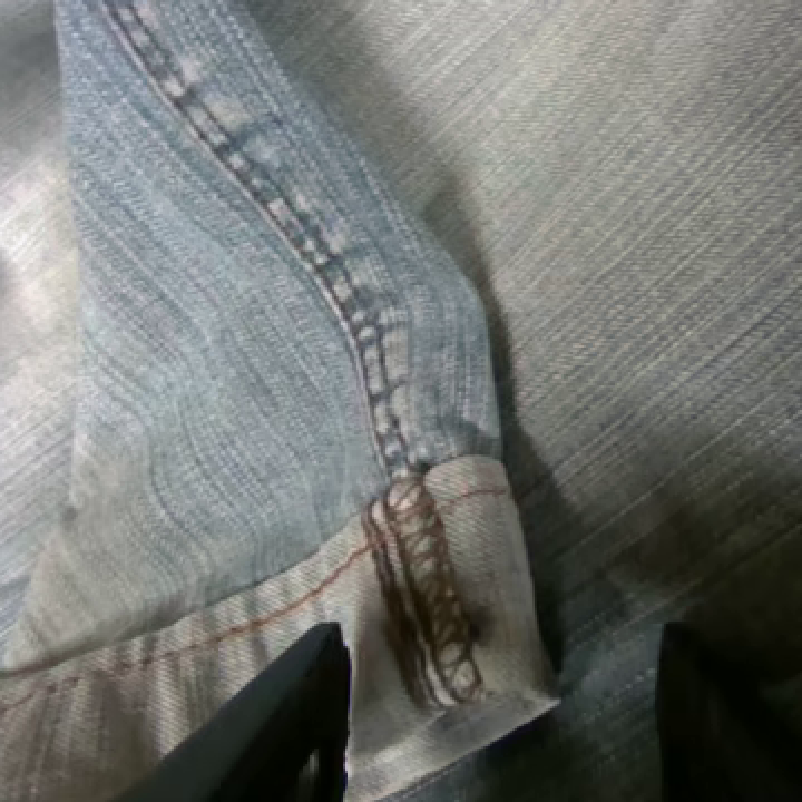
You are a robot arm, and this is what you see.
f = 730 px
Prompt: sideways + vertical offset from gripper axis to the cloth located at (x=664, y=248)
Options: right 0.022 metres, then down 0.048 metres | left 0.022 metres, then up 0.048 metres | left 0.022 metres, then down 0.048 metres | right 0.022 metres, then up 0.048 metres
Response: right 0.022 metres, then up 0.048 metres

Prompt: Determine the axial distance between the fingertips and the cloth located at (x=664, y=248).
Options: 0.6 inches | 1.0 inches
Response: 1.0 inches

